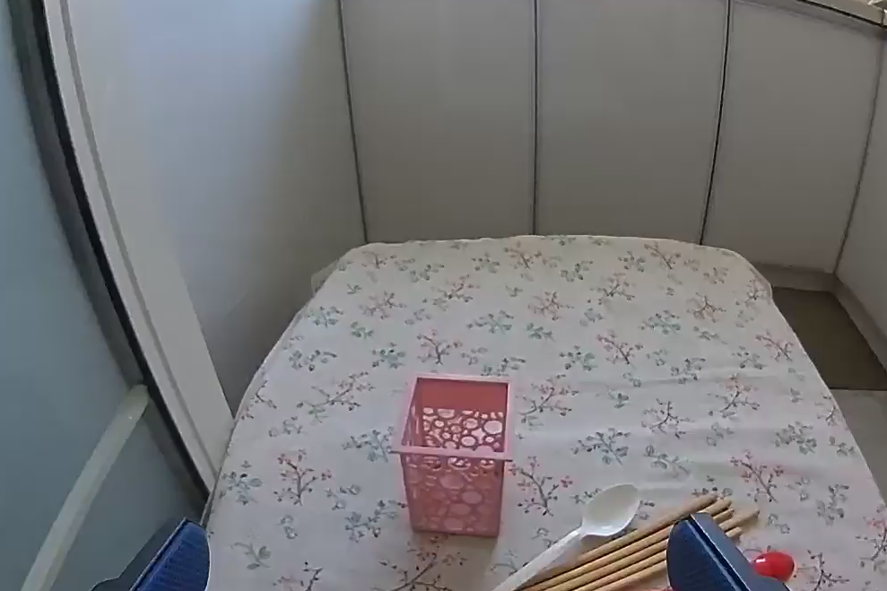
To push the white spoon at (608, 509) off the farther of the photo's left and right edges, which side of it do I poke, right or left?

Right

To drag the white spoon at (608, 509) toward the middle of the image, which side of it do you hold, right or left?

Left

